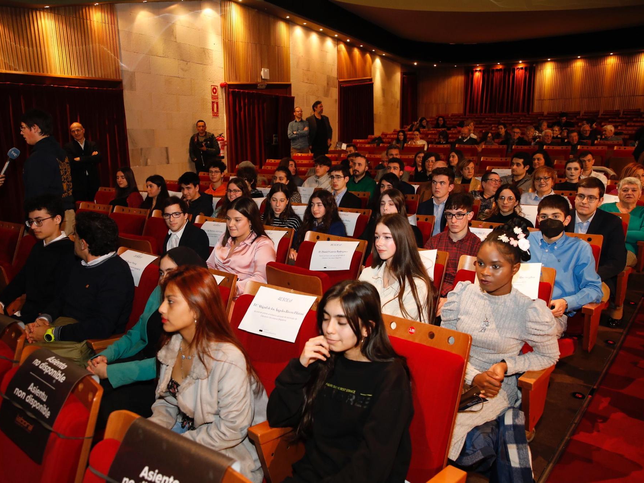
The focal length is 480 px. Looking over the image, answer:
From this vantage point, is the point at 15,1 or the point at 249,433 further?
the point at 15,1

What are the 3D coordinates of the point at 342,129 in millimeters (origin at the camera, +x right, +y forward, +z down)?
(659, 15420, -3605)

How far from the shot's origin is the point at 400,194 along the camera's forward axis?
379 cm

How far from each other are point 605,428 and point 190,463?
2.47m

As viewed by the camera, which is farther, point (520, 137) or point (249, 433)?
point (520, 137)

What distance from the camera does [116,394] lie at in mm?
2243

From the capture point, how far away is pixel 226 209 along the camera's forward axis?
4.77 meters

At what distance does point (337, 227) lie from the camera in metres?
4.35

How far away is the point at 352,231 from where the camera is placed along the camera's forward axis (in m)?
4.60

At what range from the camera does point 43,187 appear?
4.05m

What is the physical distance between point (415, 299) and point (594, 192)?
7.58ft

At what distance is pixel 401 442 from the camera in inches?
61.9

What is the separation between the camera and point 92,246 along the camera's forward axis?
2765 mm

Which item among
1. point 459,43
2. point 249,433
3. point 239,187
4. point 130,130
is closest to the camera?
point 249,433

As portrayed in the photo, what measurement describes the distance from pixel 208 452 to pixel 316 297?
42.0 inches

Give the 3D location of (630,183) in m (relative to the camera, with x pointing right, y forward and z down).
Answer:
(2.94, 4.64, -0.56)

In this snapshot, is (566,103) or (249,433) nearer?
(249,433)

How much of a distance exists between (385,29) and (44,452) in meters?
17.5

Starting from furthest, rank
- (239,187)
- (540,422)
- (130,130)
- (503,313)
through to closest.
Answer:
(130,130)
(239,187)
(540,422)
(503,313)

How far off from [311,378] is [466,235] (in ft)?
7.04

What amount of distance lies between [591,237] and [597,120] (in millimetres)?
14493

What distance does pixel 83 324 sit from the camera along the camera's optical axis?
263 centimetres

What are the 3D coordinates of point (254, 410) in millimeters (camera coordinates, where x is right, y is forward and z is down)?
(-263, 1876, 663)
